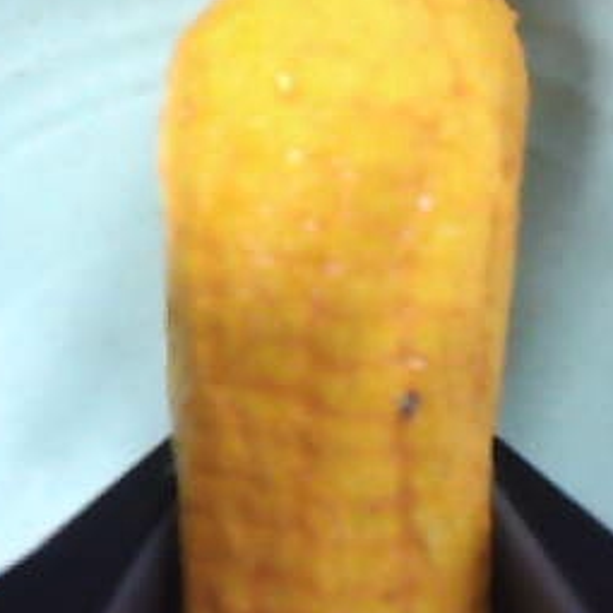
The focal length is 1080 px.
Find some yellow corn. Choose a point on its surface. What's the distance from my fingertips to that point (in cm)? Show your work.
Where the fingertips would meet: pixel (330, 455), depth ≈ 13.4 cm
Yellow corn: pixel (347, 92), depth ≈ 9.5 cm
Ahead = object depth - fingertip depth = 9.5 - 13.4 = -3.9 cm
Right of the fingertips ≈ 0.2 cm
Down from the fingertips ≈ -4.0 cm
Straight-line distance = sqrt(ahead^2 + right^2 + down^2) = sqrt((-3.9)^2 + 0.2^2 + (-4.0)^2) = 5.6 cm
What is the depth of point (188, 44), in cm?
10.4
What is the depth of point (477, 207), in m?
0.099
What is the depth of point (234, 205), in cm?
9.6
